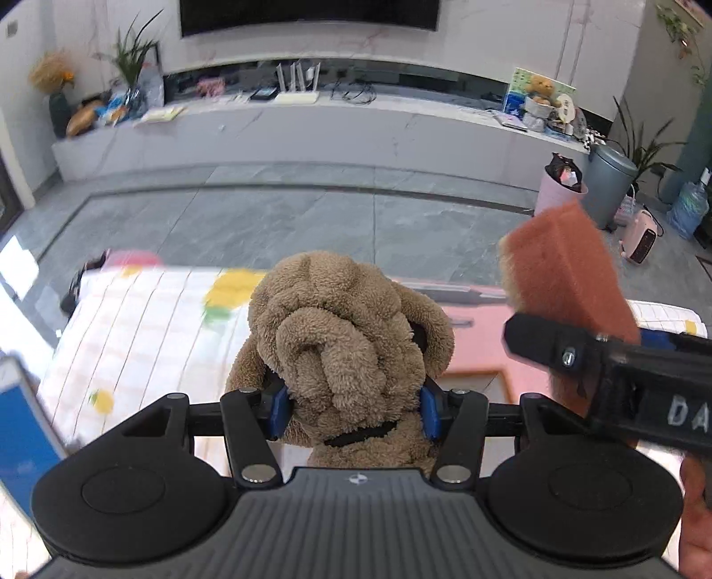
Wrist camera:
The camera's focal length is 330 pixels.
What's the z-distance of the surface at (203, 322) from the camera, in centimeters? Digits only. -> 37.8
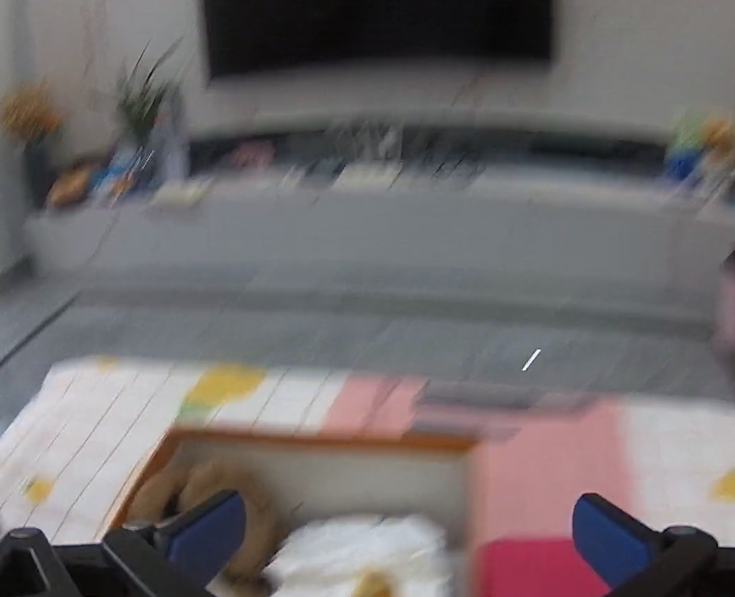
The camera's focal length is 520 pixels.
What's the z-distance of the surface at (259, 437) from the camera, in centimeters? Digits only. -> 33.0
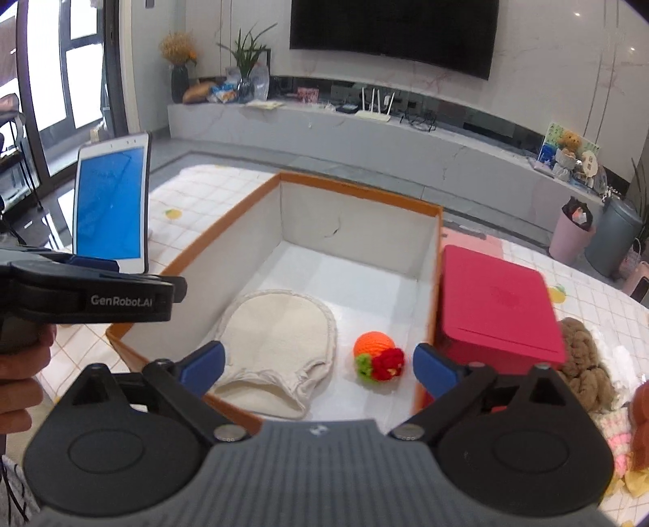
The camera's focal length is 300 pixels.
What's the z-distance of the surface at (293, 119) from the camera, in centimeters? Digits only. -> 166.3
